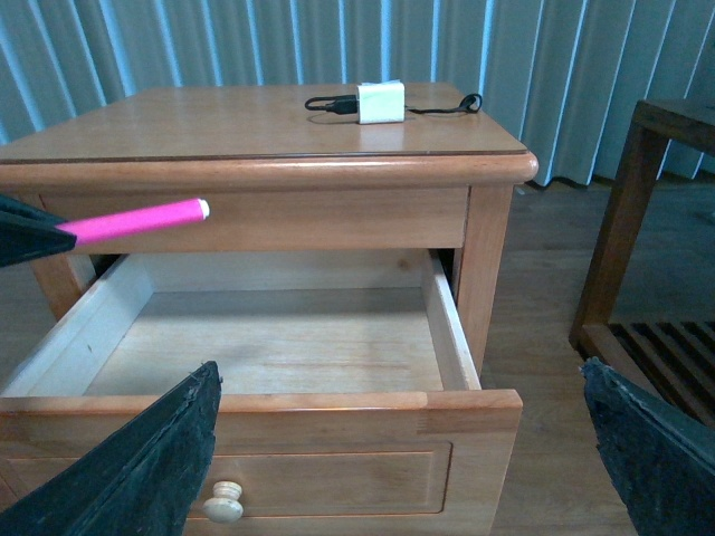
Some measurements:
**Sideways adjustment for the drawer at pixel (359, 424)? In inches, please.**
left by 0.3 inches

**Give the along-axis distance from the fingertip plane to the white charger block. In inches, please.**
about 15.6 inches

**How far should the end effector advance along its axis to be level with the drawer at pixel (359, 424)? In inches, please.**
about 4.3 inches

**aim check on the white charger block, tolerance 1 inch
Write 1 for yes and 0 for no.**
1

